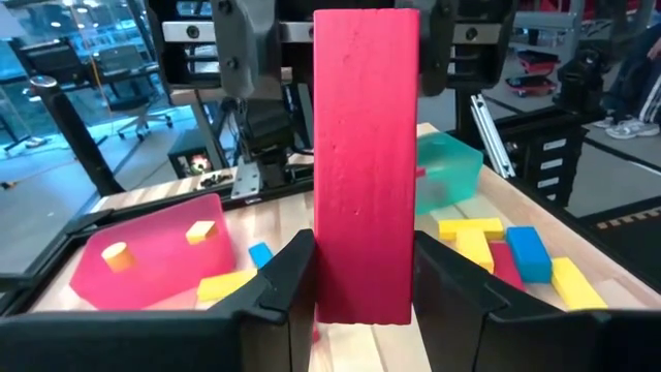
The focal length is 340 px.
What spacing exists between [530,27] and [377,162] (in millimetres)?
3328

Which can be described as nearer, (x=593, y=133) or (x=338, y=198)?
(x=338, y=198)

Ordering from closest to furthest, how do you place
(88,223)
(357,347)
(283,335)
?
(283,335) < (357,347) < (88,223)

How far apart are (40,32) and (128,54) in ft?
2.637

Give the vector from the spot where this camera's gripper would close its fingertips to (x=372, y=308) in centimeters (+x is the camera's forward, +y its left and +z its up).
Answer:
(-0.7, -0.2, -1.8)

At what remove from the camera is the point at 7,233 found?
7.857ft

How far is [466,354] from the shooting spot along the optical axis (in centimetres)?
6.7

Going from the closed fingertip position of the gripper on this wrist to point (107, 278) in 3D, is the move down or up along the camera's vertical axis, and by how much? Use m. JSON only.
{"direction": "down", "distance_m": 0.086}

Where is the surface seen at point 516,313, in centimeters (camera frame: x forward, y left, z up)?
(5.8, -3.2, -2.2)

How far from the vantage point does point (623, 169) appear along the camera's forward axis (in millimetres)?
1793

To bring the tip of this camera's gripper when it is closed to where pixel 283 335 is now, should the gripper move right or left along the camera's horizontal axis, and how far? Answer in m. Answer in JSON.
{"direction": "left", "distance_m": 0.019}

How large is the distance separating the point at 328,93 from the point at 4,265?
9.315 feet

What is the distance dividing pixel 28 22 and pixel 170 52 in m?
4.529

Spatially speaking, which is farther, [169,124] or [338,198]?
[169,124]

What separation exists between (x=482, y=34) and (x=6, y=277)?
2.135 feet

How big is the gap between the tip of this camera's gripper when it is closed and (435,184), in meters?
0.378

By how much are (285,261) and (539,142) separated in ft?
2.239

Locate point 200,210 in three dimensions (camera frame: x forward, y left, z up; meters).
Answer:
(0.518, 0.206, -0.033)

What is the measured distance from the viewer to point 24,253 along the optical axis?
6.896 feet

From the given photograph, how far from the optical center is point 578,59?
0.625 m

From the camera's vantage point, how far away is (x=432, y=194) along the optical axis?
18.58 inches

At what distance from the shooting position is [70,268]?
20.86 inches

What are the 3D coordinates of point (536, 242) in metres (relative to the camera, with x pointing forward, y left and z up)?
(0.362, -0.221, -0.058)

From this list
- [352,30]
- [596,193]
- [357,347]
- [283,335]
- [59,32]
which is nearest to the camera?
[283,335]

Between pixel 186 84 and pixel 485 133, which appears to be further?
pixel 485 133

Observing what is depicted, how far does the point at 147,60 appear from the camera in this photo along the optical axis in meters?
3.590

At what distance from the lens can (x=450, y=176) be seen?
464 mm
